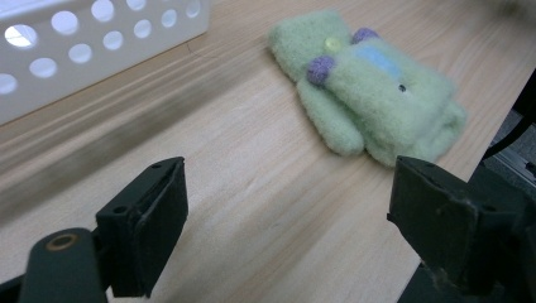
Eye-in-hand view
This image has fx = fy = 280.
To put the white perforated basket located at x=71, y=41 at the image centre by sliding the object itself, should it move right or left?
Right
Relative to the plush toy, is the camera's pointing error a leftward one?
Yes
